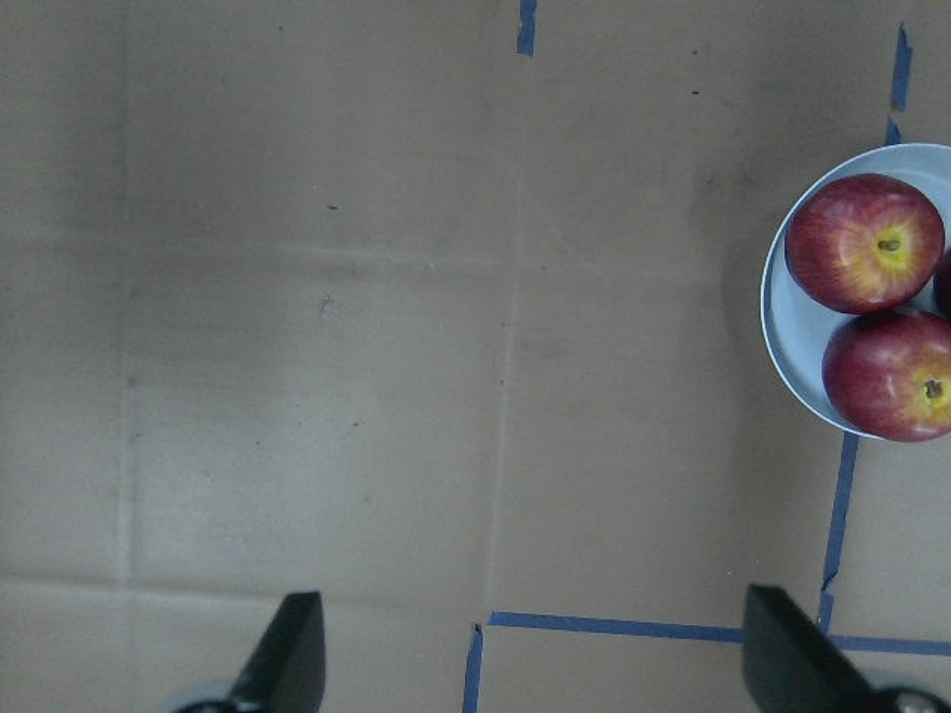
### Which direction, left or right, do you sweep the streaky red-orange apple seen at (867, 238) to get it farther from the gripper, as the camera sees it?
right

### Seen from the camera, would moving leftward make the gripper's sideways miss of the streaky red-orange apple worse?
yes

